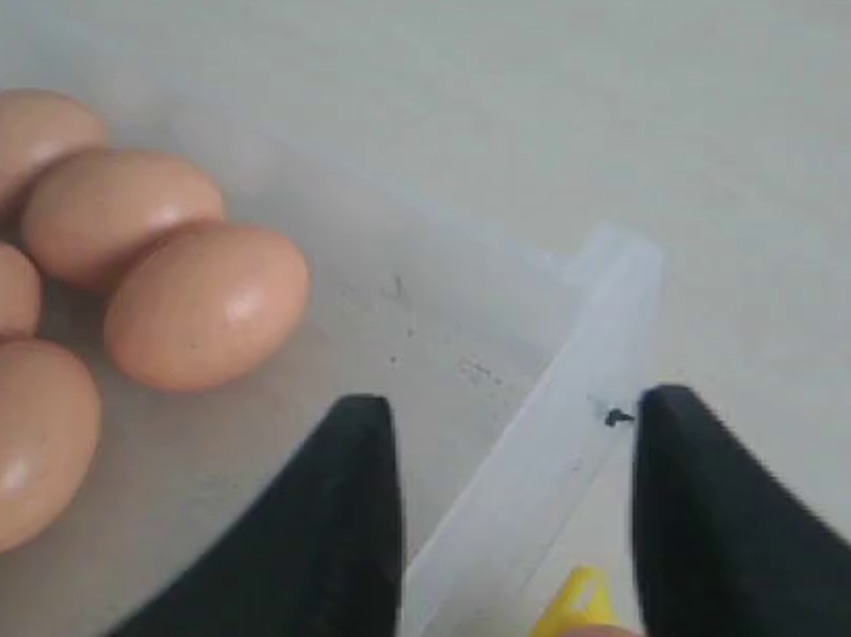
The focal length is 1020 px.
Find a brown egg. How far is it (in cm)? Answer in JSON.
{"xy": [209, 304], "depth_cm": 27.7}
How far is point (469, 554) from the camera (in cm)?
24.3
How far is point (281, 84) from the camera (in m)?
0.402
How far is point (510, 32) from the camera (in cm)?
42.6
